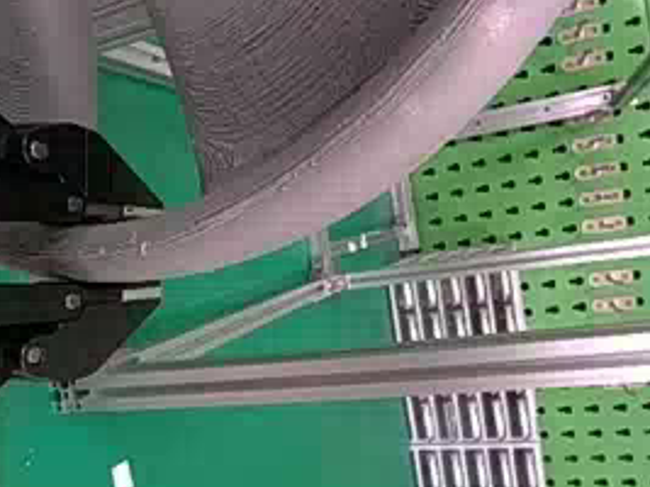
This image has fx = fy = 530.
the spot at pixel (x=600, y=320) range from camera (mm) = 943
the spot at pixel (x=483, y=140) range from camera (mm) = 989
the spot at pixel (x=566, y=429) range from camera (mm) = 993
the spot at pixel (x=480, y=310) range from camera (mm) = 885
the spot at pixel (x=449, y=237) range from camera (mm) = 1028
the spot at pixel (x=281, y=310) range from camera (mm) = 564
